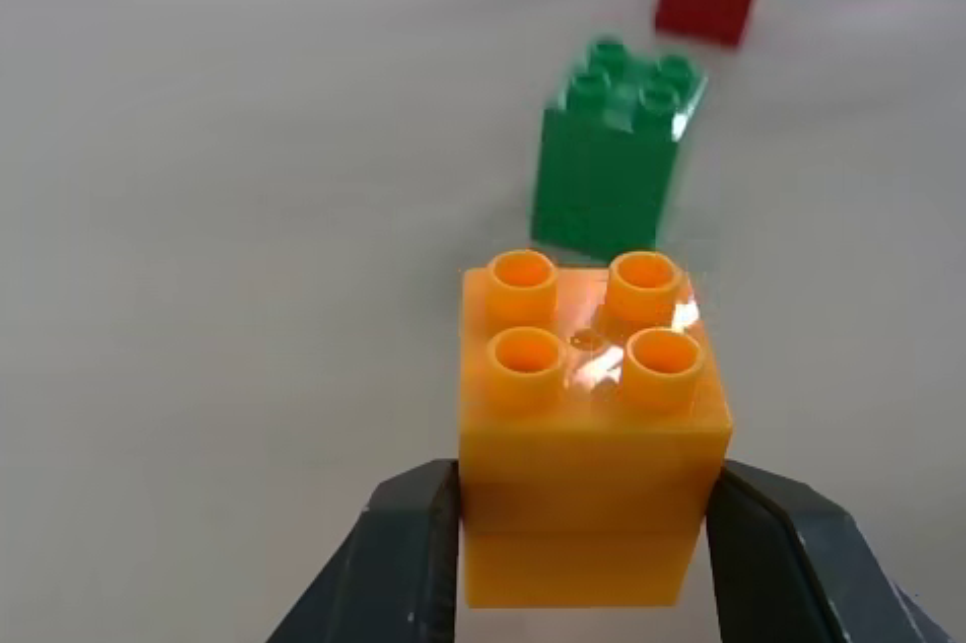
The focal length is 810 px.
Physically, the orange-yellow cube is about 46 millimeters in length.
To grasp the orange-yellow cube, the gripper must open about 31 millimeters.
